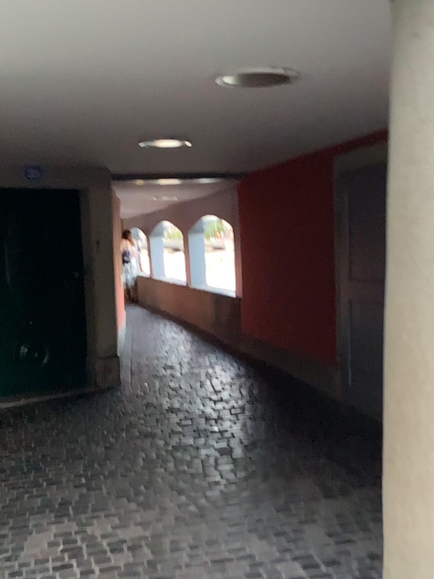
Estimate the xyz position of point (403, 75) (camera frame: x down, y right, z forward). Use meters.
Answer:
(-0.51, 0.45, 1.89)

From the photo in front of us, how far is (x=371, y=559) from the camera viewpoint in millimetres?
3366

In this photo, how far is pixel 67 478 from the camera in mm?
4648

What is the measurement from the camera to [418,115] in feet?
6.17

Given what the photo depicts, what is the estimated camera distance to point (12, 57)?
3015 mm

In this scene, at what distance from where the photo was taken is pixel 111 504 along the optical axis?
4176mm

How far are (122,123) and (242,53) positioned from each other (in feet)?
5.73

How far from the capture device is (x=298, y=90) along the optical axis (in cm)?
400

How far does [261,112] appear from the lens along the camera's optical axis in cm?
463

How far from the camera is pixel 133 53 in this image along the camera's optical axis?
303cm

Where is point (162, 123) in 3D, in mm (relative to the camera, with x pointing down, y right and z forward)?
(-1014, -331, 4849)

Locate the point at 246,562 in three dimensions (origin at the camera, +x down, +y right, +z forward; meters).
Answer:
(1.20, 0.13, 3.36)

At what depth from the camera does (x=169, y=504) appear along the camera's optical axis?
13.6 feet
